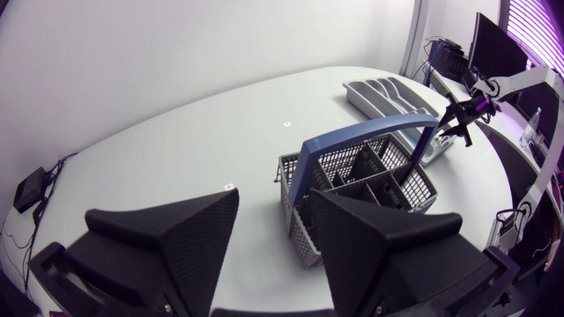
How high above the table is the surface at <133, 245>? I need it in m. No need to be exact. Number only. 0.28
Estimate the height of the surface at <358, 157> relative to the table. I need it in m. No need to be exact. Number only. 0.08
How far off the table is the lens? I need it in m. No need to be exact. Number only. 0.33
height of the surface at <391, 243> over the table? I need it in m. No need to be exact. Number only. 0.28
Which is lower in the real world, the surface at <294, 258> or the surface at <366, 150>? surface at <294, 258>
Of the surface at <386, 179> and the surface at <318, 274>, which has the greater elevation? surface at <386, 179>
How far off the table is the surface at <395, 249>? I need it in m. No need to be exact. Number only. 0.28
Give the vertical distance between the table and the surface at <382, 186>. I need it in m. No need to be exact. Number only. 0.09
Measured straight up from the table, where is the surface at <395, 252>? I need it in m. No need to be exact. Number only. 0.28
